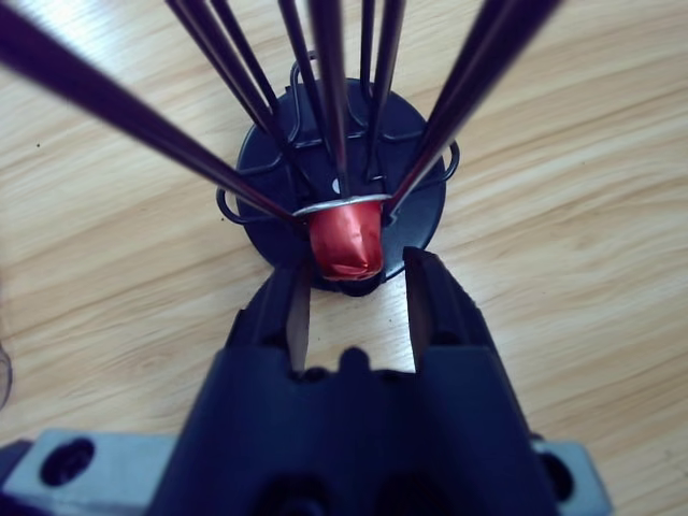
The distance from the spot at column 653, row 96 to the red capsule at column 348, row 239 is 20.2 cm.
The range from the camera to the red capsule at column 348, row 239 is 11.1 cm.
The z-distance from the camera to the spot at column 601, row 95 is 17.3 cm.
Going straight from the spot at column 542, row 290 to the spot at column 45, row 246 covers 28.1 cm.
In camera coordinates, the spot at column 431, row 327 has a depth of 7.4 cm.
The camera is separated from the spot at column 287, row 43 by 17.3 cm.
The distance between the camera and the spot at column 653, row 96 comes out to 17.3 cm.
